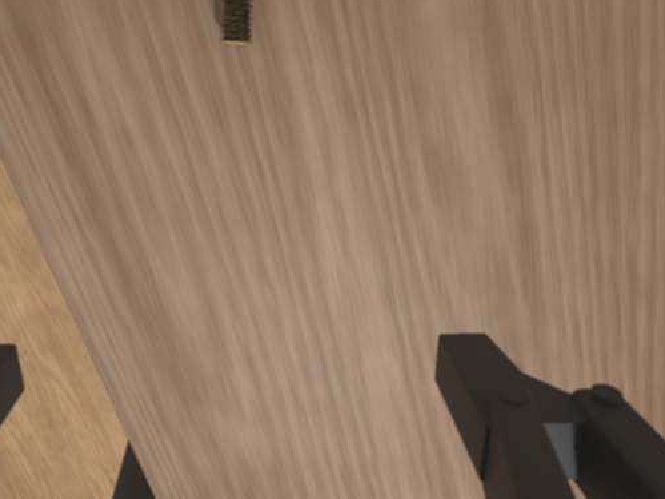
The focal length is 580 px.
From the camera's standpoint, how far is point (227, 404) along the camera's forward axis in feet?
1.474

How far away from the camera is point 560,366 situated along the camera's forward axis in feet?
1.549

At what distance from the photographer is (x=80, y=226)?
37.6cm

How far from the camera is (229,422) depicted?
456 millimetres

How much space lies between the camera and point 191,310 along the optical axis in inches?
16.23

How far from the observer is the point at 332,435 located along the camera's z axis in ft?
1.554

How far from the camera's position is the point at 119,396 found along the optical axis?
0.434 metres

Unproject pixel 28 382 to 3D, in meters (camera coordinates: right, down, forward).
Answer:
(-0.697, 0.304, 1.275)

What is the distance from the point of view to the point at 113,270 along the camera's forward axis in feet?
1.286

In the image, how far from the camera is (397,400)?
46.7 centimetres
